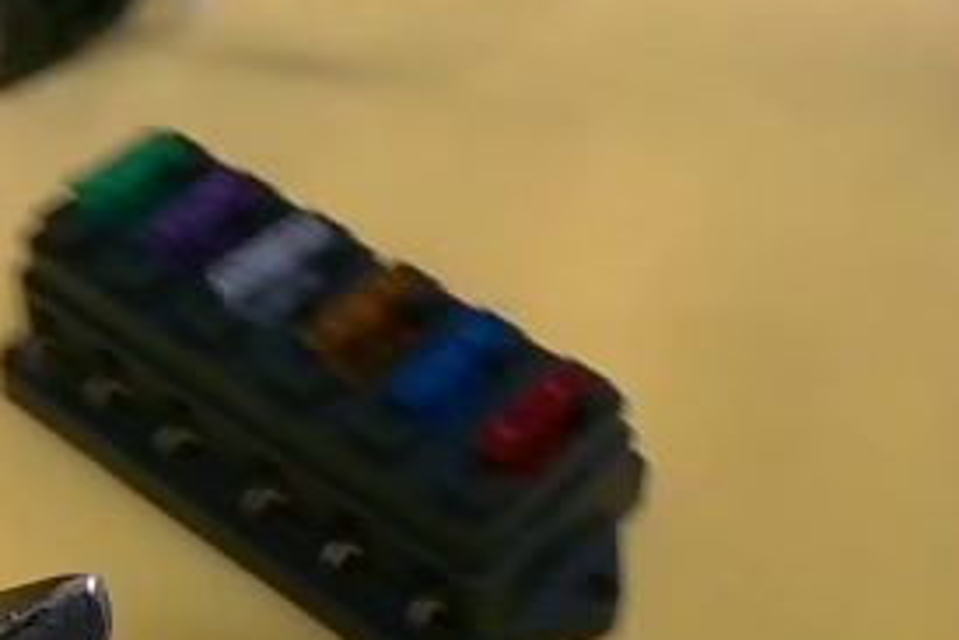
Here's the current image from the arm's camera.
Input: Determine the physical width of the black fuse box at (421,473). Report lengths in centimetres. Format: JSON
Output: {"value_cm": 4.9}
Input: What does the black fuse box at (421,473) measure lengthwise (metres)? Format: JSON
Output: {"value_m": 0.103}
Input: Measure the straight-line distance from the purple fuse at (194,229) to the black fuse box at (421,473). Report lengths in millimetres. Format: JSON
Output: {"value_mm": 56}
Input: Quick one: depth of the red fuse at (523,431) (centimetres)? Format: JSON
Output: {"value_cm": 18.8}
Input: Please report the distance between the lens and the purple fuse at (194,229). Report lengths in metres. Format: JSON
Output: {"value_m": 0.210}
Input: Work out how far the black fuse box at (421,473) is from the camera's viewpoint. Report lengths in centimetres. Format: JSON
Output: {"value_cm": 18.6}
